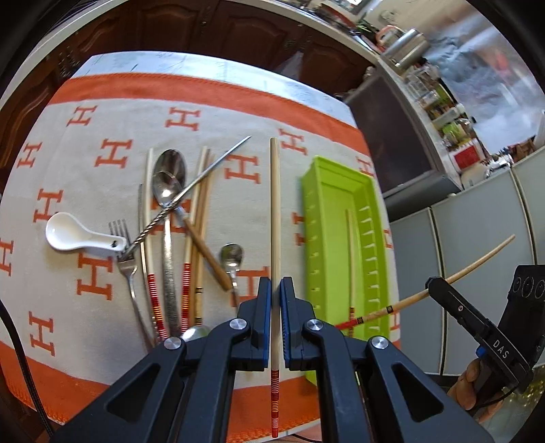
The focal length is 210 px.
Comparing how far the green tray at 317,204 and the fork at 128,266 are from the camera, the farther is the green tray.
The orange-and-cream H-pattern cloth at 102,307 sits 15.0 centimetres from the camera.
In this photo, of the spot at 398,323 and the spot at 349,151, the one closer to the camera is the spot at 398,323.
Comparing how far the spot at 213,69 and the spot at 370,137 are from the camera, the nearer is the spot at 213,69.
The camera is separated from the spot at 208,122 by 26.2 centimetres.
From the lens, the spot at 297,133 is about 32.9 centimetres away.
The estimated depth of the spot at 425,281 from the camera is 52.1 centimetres.
